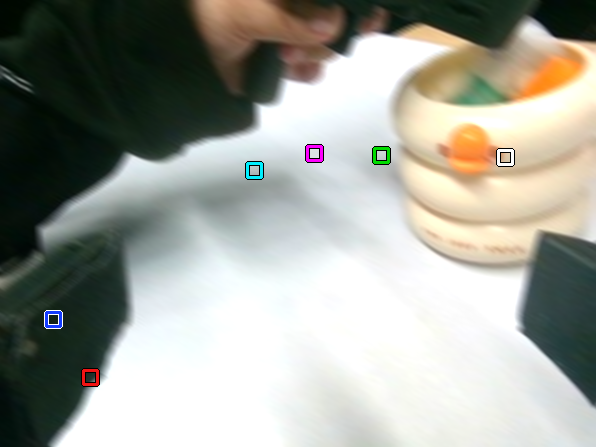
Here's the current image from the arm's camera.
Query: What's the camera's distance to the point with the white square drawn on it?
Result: 18.4 centimeters
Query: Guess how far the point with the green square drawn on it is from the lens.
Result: 35.3 centimeters
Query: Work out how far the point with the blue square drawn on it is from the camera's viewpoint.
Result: 6.2 centimeters
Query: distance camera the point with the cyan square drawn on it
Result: 38.7 centimeters
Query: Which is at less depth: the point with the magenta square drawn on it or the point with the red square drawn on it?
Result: The point with the red square drawn on it
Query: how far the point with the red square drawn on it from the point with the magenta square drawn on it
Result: 32.9 centimeters
